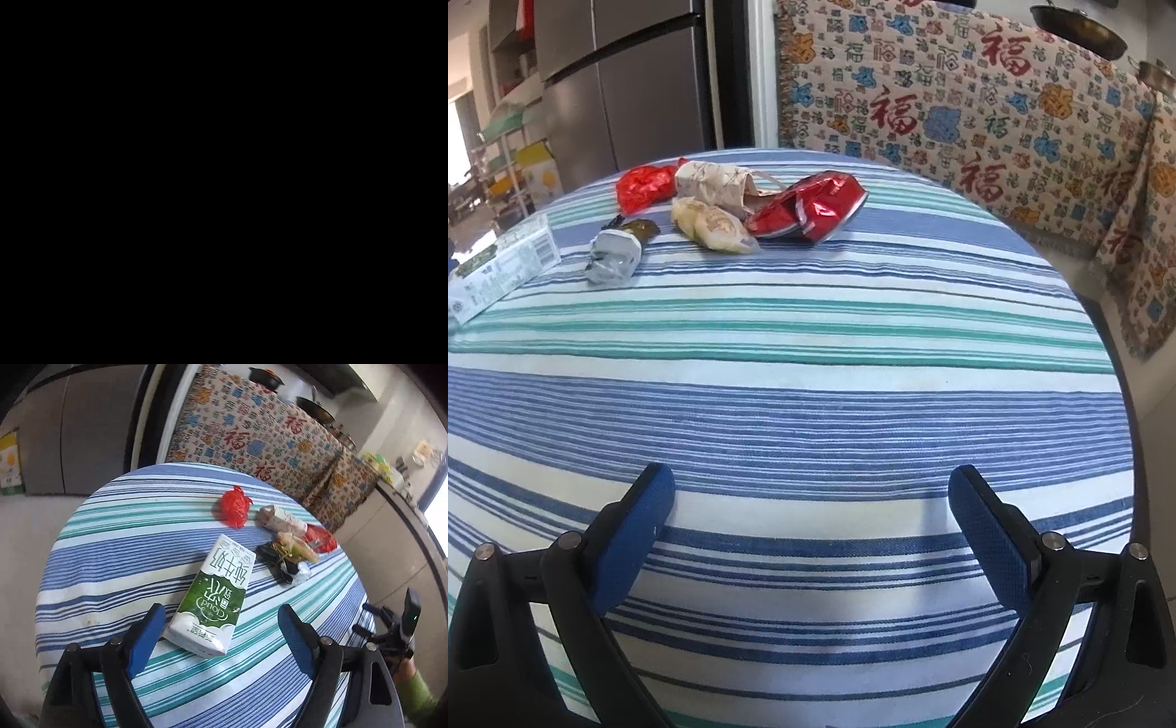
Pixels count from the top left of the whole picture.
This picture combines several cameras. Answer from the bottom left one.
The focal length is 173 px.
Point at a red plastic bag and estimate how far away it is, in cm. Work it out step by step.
Location: (234, 506)
Opposite edges: (218, 500), (248, 511)
Apparent size = sqrt((248 - 218)^2 + (511 - 500)^2) = 32 px
True size: about 5.0 cm
Depth = focal length * true size / apparent size = 173 * 5.0 / 32 = 27.0 cm
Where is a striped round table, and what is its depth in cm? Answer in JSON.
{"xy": [112, 560], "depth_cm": 16.1}
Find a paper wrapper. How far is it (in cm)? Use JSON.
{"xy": [281, 518], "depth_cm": 28.4}
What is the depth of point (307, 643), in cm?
6.8
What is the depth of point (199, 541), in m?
0.229
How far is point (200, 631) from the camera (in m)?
0.117
